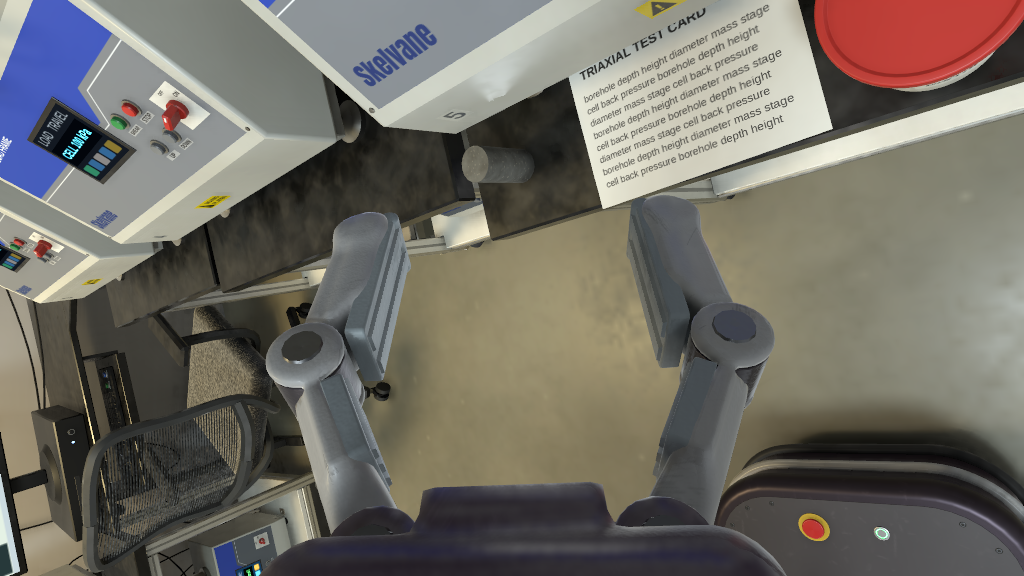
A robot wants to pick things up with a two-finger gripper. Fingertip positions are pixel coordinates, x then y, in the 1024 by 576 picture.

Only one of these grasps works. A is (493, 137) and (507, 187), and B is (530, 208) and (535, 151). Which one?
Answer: A

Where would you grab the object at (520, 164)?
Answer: [[494, 191], [496, 136]]

